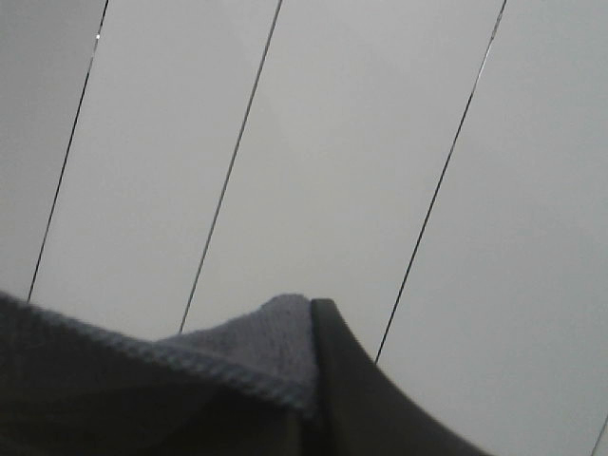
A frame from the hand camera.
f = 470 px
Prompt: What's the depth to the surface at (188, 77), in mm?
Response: 854 millimeters

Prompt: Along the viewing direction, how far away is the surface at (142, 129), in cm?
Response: 88.0 centimeters

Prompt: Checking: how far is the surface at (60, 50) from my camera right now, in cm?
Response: 89.9 centimeters

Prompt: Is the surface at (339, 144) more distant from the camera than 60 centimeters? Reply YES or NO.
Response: YES

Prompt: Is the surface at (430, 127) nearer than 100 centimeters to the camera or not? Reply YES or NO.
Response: YES

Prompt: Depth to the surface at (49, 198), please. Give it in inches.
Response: 36.9 inches

